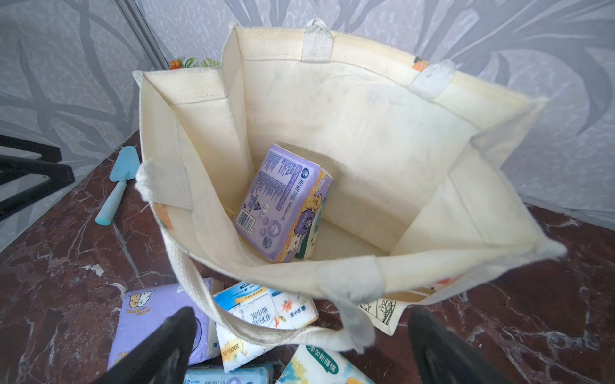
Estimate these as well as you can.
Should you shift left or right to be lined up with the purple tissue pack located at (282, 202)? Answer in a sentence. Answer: Relative to the end effector, the purple tissue pack located at (282, 202) falls on the left.
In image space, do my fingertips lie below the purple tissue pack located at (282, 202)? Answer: Yes.
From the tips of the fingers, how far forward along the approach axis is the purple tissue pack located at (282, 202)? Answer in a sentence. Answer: The forward distance from the fingertips along the tool axis to the purple tissue pack located at (282, 202) is 19.8 centimetres.
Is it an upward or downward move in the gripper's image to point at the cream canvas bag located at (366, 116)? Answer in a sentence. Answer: From the wrist cam's viewpoint, getting the tool on the cream canvas bag located at (366, 116) means going up.
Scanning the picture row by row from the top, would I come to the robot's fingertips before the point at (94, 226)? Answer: No.
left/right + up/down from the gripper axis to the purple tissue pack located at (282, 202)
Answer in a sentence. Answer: To center the purple tissue pack located at (282, 202) on the tool axis, the gripper moves 2.6 centimetres to the left and 5.6 centimetres down.
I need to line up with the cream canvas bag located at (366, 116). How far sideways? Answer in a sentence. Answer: For the fingers to line up with the cream canvas bag located at (366, 116), the hand should shift 8.7 centimetres to the right.
